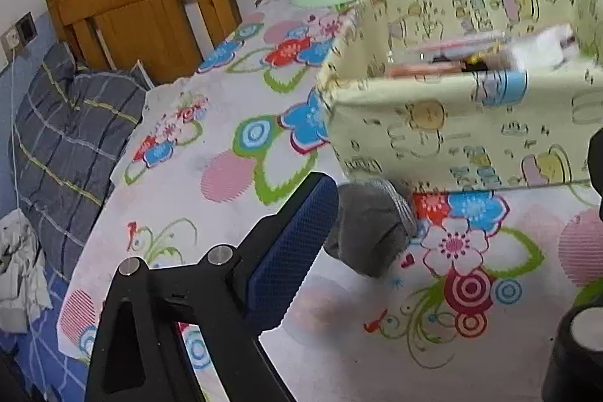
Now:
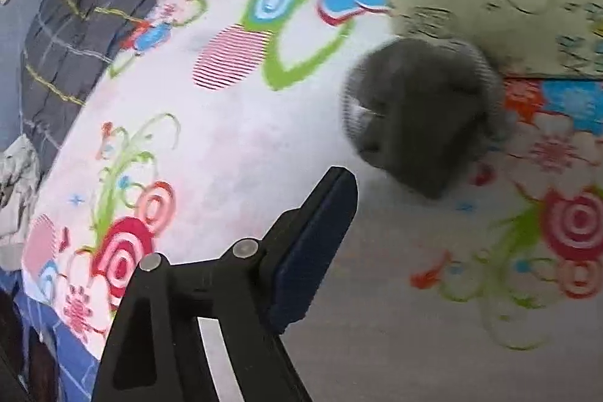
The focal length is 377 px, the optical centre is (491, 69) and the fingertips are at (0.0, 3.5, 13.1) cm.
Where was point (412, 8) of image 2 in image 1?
[350, 158]
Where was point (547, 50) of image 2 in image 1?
[445, 176]
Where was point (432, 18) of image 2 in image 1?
[364, 163]
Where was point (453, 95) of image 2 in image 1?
[378, 214]
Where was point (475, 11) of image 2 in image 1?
[389, 158]
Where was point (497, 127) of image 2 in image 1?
[413, 232]
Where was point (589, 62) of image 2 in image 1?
[477, 181]
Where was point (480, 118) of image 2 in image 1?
[399, 227]
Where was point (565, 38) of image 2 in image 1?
[455, 168]
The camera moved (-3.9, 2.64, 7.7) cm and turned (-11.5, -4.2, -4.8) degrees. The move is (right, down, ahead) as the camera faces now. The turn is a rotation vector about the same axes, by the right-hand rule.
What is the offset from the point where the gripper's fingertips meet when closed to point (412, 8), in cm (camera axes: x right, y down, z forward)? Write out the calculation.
Match in image 1: (350, 158)
Lens distortion: too large to triangulate
Depth ≈ 14.2 cm
Right of the camera = (x - centre x) × depth / focal length = (412 - 491) × 14.2 / 377 = -3.0 cm
Down from the camera = (y - centre y) × depth / focal length = (8 - 69) × 14.2 / 377 = -2.3 cm
Offset = (right, down, depth) - fingertips = (-3.0, -2.3, 14.2) - (0.0, 3.5, 13.1) = (-3.0, -5.8, 1.1) cm
Between the fingers? no
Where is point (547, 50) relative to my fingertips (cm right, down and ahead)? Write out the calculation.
Match in image 1: (445, 176)
Lens distortion: small
Corrected for the turn = (445, 176) rotated by (11.5, 4.2, 4.8) degrees = (469, 94)
Shift in x = 469 - 547 = -78 px
Pixels from centre = 469 - 491 = -22 px
Depth = (focal length × move right - pixels from centre × move ahead) / shift = (377 × (-3.9) - (-22) × 7.7) / (-78) = (-1470.3 - (-169.4)) / (-78) = -1300.9 / (-78) = 16.7 cm
Right of the camera = (x - centre x) × depth / focal length = (547 - 491) × 16.7 / 377 = 2.5 cm
Down from the camera = (y - centre y) × depth / focal length = (50 - 69) × 16.7 / 377 = -0.8 cm
Offset = (right, down, depth) - fingertips = (2.5, -0.8, 16.7) - (0.0, 3.5, 13.1) = (2.5, -4.3, 3.6) cm
Between the fingers? no
